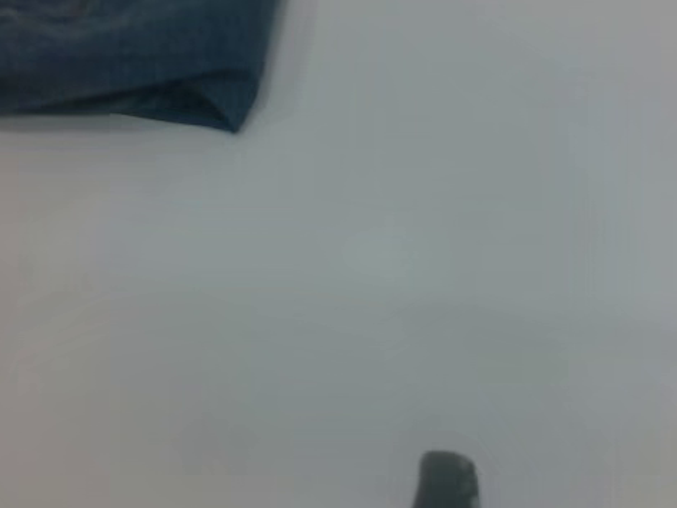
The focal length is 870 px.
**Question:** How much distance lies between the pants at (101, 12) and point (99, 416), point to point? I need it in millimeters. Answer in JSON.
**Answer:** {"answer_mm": 270}

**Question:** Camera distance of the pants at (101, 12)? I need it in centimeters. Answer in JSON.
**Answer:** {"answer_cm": 57.8}

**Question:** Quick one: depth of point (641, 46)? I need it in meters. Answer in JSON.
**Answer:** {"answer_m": 0.578}

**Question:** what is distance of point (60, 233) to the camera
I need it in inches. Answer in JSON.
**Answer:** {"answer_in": 20.6}

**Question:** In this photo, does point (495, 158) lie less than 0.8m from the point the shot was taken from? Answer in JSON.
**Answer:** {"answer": true}

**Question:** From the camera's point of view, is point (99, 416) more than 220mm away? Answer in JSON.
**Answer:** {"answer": true}

